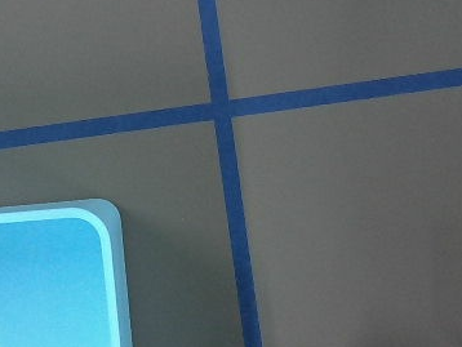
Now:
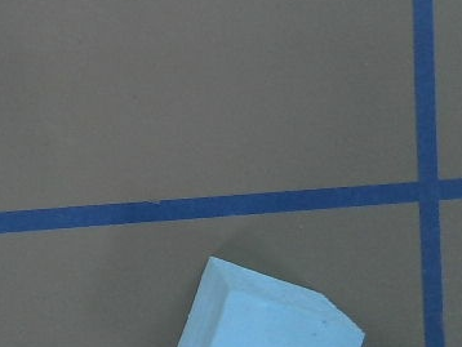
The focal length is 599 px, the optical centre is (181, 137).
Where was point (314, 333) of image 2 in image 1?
out of view
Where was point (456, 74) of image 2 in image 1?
out of view
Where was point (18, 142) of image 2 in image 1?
out of view
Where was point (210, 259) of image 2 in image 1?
out of view
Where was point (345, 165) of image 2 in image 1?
out of view
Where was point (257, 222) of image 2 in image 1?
out of view
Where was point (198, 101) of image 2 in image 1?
out of view
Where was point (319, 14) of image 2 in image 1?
out of view
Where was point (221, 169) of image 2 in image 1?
out of view
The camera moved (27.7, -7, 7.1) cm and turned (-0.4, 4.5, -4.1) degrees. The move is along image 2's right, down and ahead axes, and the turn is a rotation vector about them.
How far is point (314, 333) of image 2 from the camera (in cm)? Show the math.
In image 1: out of view, so can't triangulate
Depth by eye ≈ 22.9 cm
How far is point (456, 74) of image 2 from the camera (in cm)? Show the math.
In image 1: out of view, so can't triangulate
Depth by eye ≈ 29.0 cm
